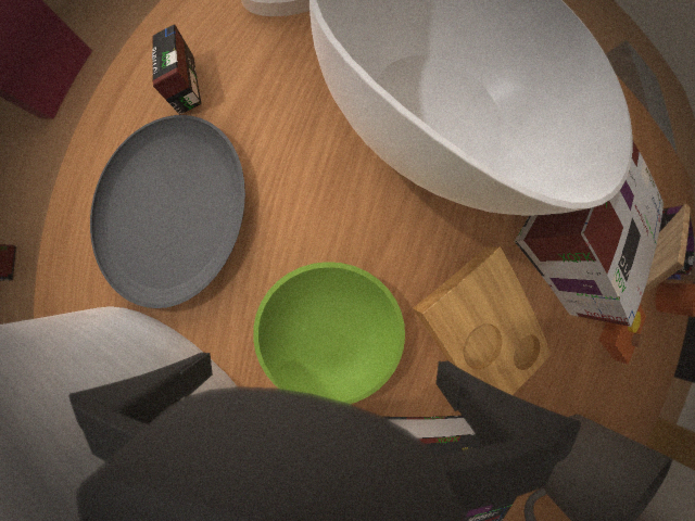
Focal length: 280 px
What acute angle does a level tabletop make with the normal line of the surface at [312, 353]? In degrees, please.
90 deg
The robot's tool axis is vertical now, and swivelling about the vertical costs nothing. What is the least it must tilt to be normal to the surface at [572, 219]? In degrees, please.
90 deg
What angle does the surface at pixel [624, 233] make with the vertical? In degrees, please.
90 deg
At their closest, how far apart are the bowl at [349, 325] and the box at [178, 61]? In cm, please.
14.6 cm
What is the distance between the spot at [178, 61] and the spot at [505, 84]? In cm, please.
24.8 cm
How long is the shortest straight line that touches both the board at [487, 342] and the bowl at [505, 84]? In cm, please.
3.1 cm
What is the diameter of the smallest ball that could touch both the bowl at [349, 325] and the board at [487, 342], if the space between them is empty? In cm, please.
1.3 cm
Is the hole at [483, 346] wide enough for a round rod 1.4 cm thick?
yes
